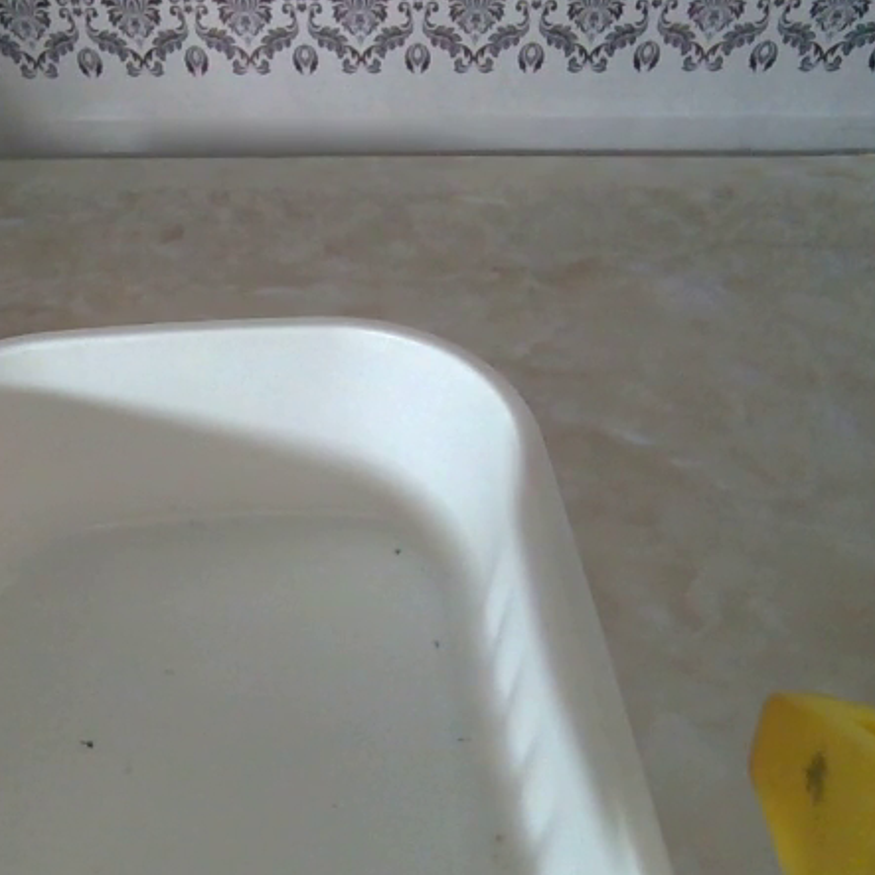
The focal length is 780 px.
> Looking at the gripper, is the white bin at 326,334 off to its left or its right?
Left, judging by the image.
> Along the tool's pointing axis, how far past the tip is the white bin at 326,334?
The white bin at 326,334: 11.9 centimeters.
